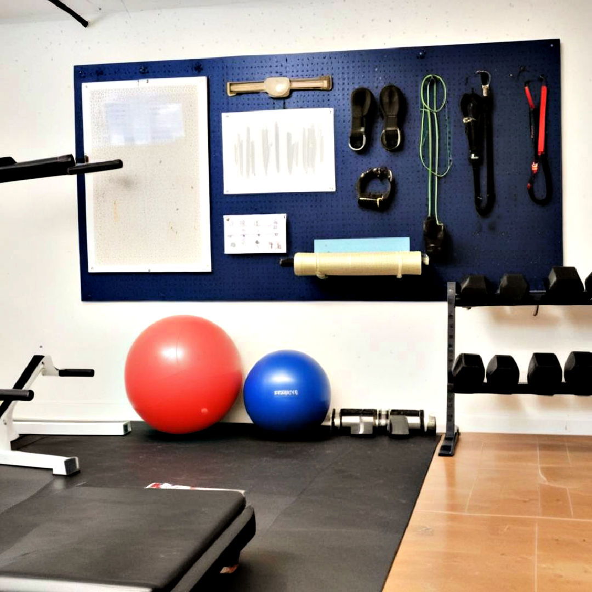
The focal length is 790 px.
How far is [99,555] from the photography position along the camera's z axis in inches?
75.9

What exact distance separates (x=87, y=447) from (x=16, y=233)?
4.88 feet

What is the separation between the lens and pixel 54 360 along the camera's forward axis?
4.80 metres

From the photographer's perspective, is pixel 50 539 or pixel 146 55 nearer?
pixel 50 539

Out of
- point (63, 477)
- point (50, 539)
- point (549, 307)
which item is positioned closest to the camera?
point (50, 539)

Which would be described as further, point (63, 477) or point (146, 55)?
point (146, 55)

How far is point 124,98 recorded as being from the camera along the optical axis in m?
4.62

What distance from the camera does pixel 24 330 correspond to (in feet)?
15.9

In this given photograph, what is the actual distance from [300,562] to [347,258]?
1.97m

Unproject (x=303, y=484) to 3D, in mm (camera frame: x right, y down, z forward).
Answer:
(32, 809, 3381)

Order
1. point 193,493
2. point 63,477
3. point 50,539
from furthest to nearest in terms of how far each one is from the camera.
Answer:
point 63,477
point 193,493
point 50,539

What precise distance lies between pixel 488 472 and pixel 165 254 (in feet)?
7.26

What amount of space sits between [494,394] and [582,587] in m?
2.08

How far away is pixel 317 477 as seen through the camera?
3504 millimetres

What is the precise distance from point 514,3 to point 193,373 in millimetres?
2588

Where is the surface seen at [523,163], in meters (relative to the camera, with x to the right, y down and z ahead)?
(1.22, -0.71, 4.23)

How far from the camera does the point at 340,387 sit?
14.7 feet

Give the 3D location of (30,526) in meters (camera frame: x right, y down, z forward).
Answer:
(-0.76, 0.66, 2.26)

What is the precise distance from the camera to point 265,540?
8.83ft

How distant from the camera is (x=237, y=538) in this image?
2.25 metres

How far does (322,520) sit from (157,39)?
9.87 ft

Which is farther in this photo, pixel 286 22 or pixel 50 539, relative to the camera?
pixel 286 22

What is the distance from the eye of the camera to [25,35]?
4.73 meters
